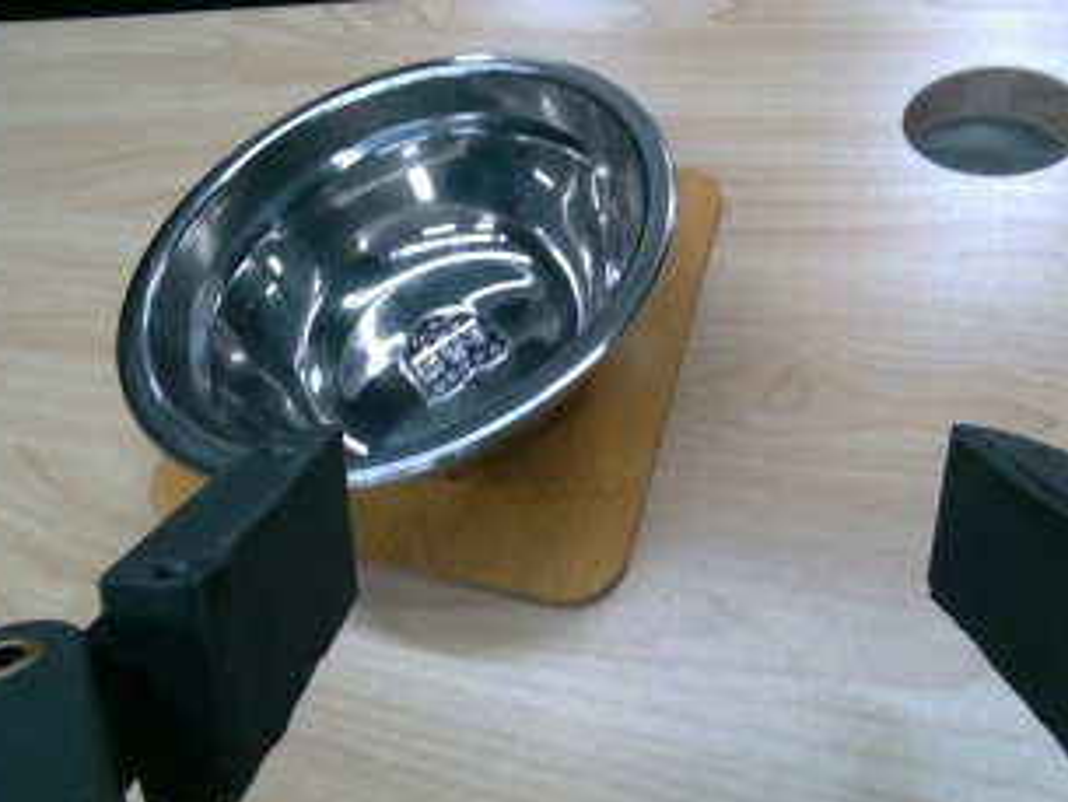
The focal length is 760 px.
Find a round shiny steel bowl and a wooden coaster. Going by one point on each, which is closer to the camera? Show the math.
Round shiny steel bowl: pixel (393, 278), depth ≈ 22.0 cm
Wooden coaster: pixel (516, 523), depth ≈ 18.2 cm
Compare the depths: 18.2 < 22.0
Closer: wooden coaster
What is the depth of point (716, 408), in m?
0.192
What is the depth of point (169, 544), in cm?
6.9
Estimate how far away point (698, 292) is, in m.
0.212
